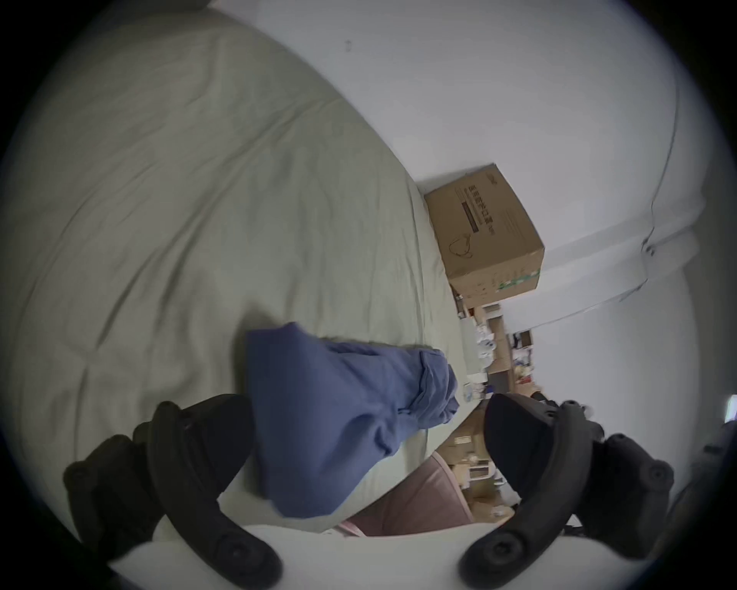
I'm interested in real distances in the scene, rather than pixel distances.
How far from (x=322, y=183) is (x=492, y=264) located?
856 mm

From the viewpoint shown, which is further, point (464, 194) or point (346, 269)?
point (464, 194)

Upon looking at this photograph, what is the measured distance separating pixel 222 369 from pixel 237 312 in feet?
0.153

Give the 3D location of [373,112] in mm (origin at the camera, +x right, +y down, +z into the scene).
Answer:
(19, -805, 740)

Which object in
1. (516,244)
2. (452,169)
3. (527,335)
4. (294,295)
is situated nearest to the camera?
(294,295)

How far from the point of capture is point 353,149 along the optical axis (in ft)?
1.556

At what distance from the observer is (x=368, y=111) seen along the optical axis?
730 millimetres

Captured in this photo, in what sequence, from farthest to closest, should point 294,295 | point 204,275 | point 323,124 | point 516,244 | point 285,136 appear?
point 516,244 > point 323,124 > point 285,136 > point 294,295 > point 204,275

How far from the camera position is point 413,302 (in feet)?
1.592

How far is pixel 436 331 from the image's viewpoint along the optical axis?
0.578 metres

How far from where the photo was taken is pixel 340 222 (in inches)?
12.53

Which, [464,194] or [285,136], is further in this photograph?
[464,194]

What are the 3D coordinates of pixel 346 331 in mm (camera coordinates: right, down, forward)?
(-27, 43, 260)

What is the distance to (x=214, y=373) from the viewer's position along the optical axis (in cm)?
12.3

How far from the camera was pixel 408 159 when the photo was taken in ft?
3.247

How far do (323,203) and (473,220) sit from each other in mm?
956

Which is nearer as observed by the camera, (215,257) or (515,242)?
(215,257)

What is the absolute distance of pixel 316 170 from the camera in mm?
305

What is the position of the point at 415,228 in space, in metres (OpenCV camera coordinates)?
(0.158, -0.230, 0.714)

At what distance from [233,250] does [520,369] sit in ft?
10.339

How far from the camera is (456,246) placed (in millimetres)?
1014

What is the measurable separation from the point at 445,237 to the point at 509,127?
0.729m
